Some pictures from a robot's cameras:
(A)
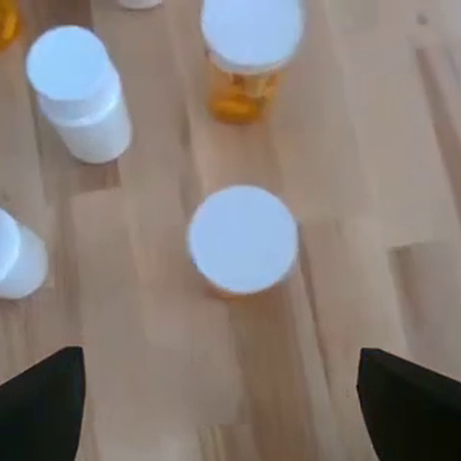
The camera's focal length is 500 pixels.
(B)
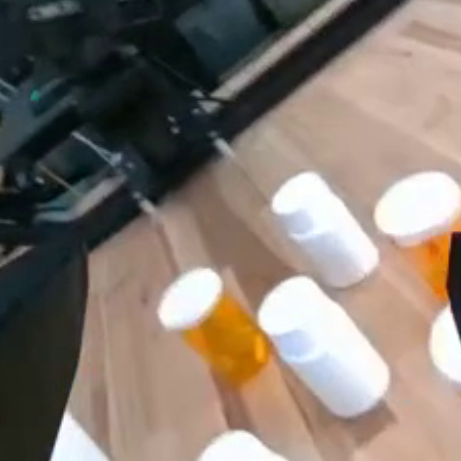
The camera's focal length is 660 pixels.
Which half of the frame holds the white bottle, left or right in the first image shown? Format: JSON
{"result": "left"}
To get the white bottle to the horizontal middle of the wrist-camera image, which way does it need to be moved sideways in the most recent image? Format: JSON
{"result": "left"}
